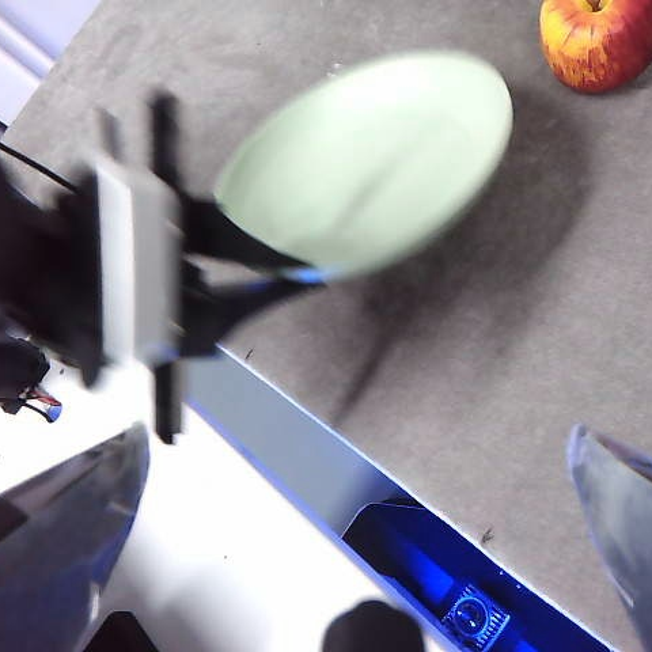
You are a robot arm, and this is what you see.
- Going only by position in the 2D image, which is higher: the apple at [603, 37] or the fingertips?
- the apple at [603, 37]
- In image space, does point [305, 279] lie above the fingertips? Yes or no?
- yes
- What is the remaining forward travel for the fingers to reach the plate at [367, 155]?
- 34.4cm
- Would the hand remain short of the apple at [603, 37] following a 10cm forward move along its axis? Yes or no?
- yes
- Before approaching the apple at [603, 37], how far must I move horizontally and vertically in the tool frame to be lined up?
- right by 13.7cm, then up by 9.8cm
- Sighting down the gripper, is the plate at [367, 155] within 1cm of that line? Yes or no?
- no
